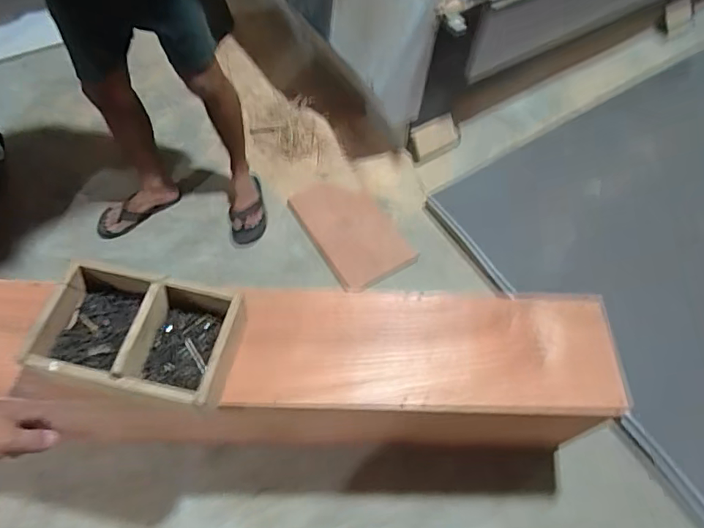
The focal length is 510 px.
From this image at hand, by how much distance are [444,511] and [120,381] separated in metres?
0.832

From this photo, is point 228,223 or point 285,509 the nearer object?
point 285,509

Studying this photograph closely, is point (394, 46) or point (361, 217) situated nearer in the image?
point (394, 46)

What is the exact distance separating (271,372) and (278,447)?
41.0 centimetres

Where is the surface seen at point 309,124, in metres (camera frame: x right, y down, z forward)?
(-0.157, -0.520, 1.888)

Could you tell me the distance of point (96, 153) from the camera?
1.655m

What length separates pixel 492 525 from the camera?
1277 millimetres

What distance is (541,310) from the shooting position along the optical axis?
1.159 m

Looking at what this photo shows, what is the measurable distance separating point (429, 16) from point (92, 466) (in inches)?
56.35

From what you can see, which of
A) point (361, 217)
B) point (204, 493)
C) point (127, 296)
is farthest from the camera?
point (361, 217)

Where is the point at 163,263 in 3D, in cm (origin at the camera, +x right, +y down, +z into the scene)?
(-59.0, -0.4, 161.0)

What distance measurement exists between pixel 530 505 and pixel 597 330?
505 mm

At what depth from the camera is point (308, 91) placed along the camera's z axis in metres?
1.917

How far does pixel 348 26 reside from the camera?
1694mm

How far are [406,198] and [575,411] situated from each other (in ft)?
3.072

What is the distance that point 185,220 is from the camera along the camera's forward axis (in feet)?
5.471

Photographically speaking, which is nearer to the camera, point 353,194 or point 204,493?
point 204,493

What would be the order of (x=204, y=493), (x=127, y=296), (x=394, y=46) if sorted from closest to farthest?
(x=127, y=296)
(x=204, y=493)
(x=394, y=46)

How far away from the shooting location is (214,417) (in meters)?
1.056

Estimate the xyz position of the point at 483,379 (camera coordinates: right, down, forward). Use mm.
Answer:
(273, 238, 1080)

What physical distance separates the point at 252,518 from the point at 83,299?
25.83 inches

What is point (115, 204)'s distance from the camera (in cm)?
163.9

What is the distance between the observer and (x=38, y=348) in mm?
982
